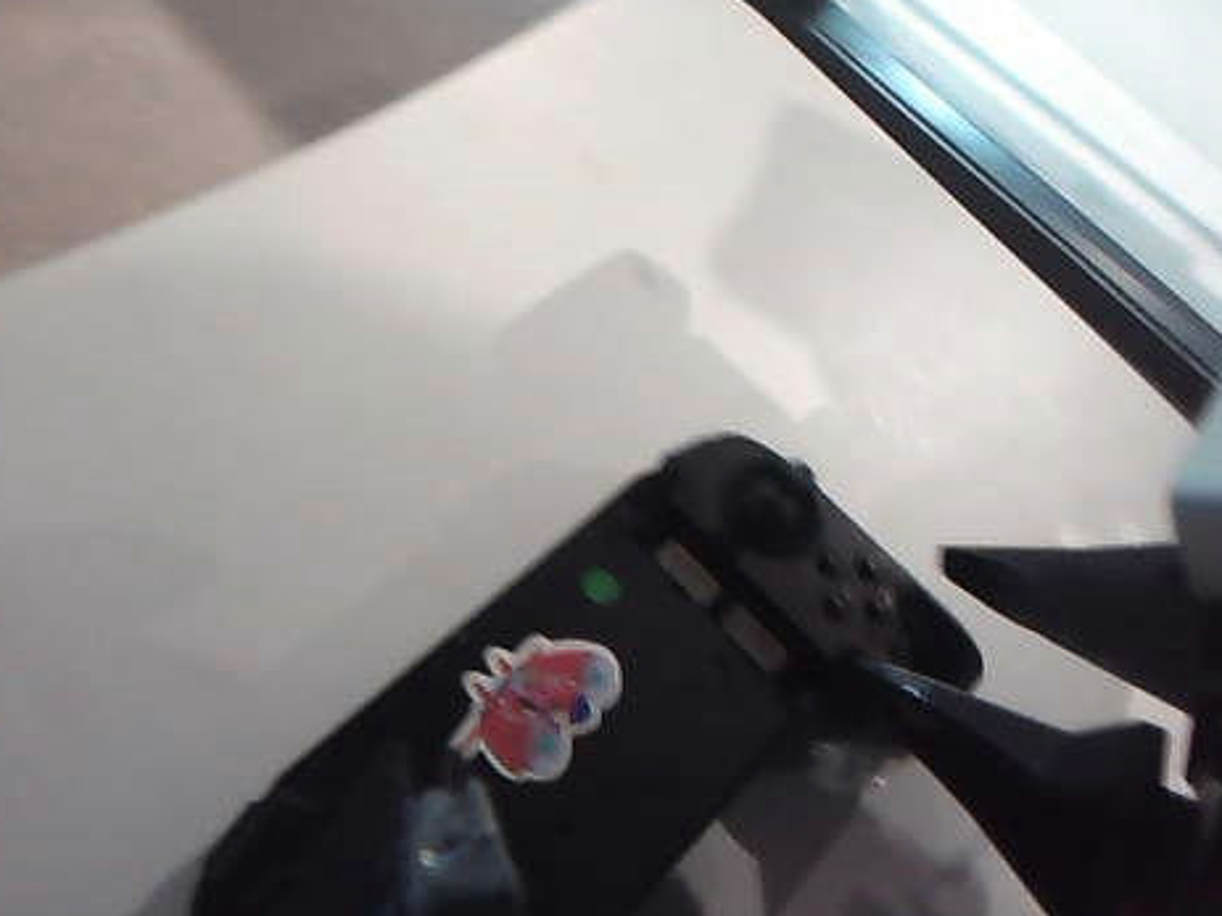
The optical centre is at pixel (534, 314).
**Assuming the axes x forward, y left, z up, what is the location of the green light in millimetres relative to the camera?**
(340, -20, -78)

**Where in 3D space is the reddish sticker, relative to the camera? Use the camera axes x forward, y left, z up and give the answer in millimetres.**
(318, -3, -100)

